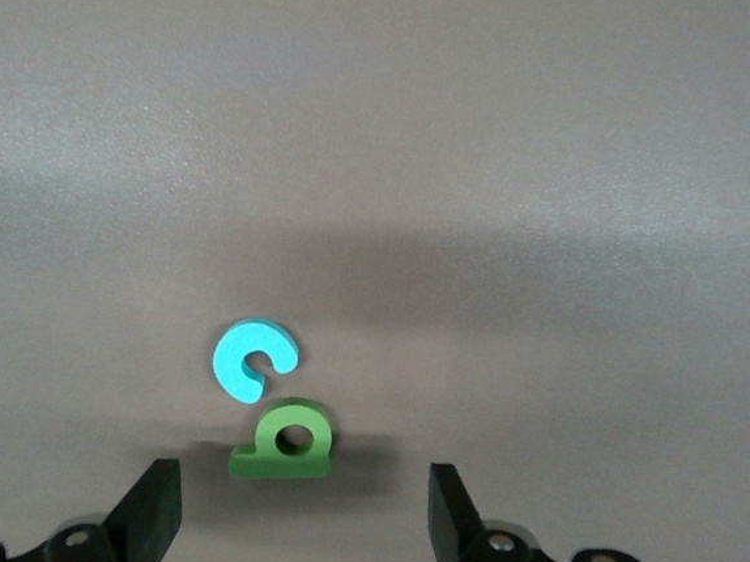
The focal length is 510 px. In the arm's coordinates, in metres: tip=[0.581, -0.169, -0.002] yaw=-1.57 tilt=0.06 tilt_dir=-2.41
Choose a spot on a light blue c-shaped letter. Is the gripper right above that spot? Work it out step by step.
Light blue c-shaped letter: at (254, 358)
Where the gripper would land: (304, 487)
Offset right in the picture ~ -0.015 m
Offset up in the picture ~ 0.044 m
Picture right, in the arm's axes = (cos(yaw), sin(yaw)) = (cos(-1.57), sin(-1.57)) = (0.001, -1.000)
Picture up, in the arm's axes = (-sin(yaw), cos(yaw)) = (1.000, 0.001)
Move = offset right * picture right + offset up * picture up = -0.015 * (0.001, -1.000) + 0.044 * (1.000, 0.001) = (0.044, 0.015) m
New position = tip + move = (0.581, -0.169) + (0.044, 0.015) = (0.625, -0.154) m
Length of the move = sqrt(0.044**2 + 0.015**2) = 0.046 m
Lined up (within 0.02 m)? 0.046 >= 0.02, so no
